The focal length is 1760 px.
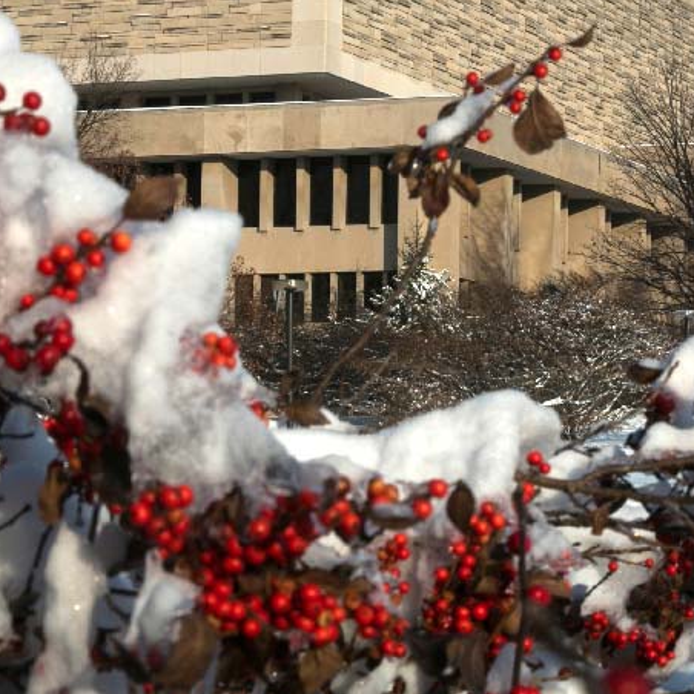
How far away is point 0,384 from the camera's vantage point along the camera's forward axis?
6.87 ft

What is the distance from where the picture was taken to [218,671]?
6.82ft

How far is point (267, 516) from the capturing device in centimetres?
198

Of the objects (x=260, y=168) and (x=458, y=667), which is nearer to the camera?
(x=458, y=667)

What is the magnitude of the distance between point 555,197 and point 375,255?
6489 mm

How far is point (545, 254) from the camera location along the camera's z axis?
46490mm

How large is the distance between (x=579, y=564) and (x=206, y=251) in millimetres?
864

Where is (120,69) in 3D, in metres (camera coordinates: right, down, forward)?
(-5.43, -6.64, 41.80)

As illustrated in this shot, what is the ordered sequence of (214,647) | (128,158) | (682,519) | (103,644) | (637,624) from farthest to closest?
1. (128,158)
2. (637,624)
3. (682,519)
4. (103,644)
5. (214,647)

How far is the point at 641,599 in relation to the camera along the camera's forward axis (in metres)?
3.12

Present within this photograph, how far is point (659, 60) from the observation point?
186 ft

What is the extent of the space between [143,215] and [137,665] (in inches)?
20.8

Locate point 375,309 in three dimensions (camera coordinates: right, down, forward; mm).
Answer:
(609, -808, 37663)

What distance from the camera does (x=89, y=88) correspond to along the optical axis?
127 ft

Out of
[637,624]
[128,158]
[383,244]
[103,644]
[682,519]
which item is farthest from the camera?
[383,244]

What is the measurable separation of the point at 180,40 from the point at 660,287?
15.8 meters

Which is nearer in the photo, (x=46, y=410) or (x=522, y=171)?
(x=46, y=410)

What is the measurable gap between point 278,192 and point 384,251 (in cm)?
332

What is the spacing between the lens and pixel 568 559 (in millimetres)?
2517

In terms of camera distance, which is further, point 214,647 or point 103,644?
point 103,644

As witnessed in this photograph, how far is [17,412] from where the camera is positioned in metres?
2.68

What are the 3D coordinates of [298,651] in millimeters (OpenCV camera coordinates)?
(-61, 381, 2216)

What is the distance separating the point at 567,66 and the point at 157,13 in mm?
12113
